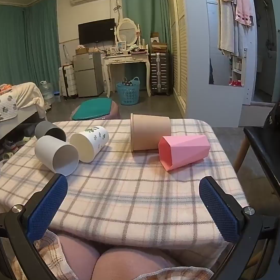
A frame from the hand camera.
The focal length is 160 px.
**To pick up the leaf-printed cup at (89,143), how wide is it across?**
5.6 centimeters

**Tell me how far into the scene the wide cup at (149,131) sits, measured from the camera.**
33.1 centimeters

